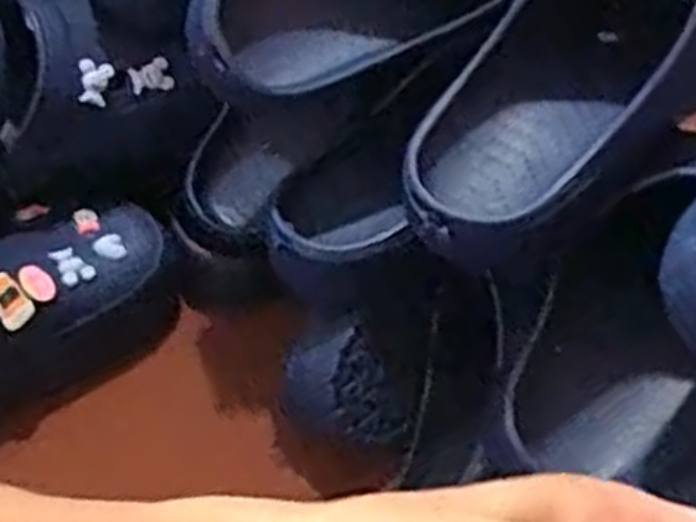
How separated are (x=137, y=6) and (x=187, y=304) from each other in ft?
0.60

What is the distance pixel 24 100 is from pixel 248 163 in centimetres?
14.0

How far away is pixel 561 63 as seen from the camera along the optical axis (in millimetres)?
541

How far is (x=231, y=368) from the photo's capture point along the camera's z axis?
2.224 ft

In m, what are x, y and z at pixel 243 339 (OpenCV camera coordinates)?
(-0.069, 0.051, 0.673)

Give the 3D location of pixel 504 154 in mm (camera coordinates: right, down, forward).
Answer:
(73, -50, 489)

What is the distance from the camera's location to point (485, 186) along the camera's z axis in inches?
18.87

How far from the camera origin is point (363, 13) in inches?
22.55

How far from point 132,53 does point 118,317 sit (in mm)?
160

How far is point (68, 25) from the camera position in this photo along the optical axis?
613 mm

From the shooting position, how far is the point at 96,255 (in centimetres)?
61.4

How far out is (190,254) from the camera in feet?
2.07

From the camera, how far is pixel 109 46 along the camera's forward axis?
24.04 inches

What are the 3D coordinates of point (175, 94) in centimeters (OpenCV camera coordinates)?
(-10.7, -10.3, 63.4)

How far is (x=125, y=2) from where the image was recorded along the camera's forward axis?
0.60 meters
